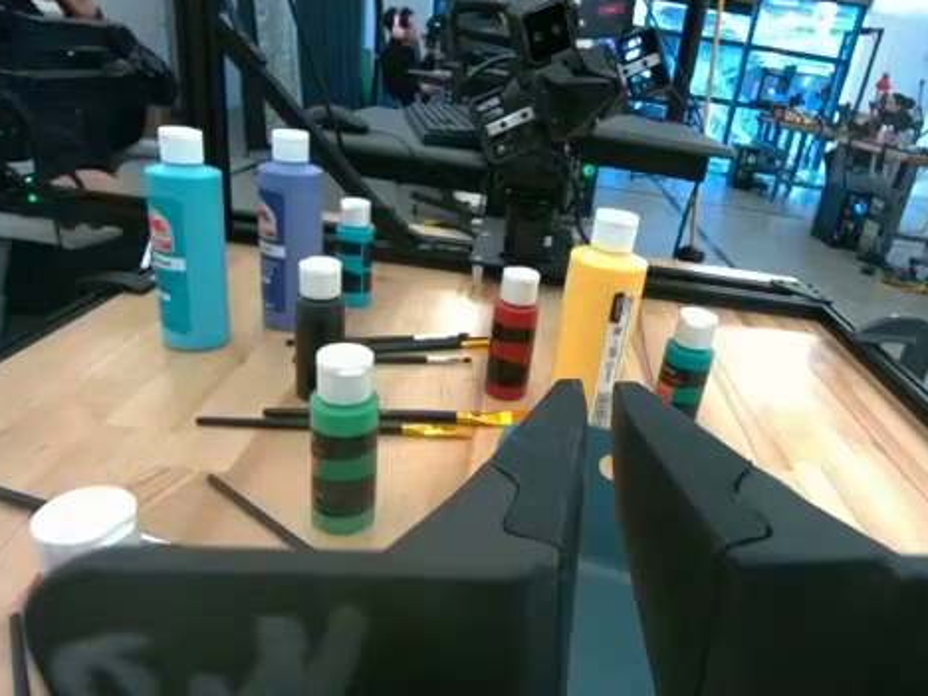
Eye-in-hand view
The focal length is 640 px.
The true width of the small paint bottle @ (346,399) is 3 cm.
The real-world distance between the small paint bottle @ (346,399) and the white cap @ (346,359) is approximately 2 cm.
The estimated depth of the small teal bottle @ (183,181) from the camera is 43 cm.
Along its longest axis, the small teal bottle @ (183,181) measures 16 cm.
